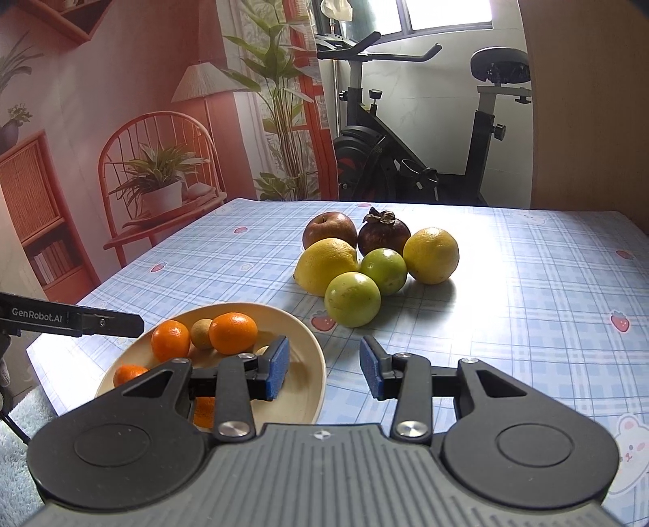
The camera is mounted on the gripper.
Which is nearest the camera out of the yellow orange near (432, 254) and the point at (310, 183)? the yellow orange near (432, 254)
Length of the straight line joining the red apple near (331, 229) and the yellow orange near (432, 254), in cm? approximately 11.4 centimeters
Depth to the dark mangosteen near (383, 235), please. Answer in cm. approximately 31.3 centimeters
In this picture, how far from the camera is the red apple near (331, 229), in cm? approximately 32.8 centimeters
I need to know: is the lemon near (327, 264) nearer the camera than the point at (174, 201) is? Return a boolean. true
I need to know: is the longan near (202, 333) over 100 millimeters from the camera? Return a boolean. true
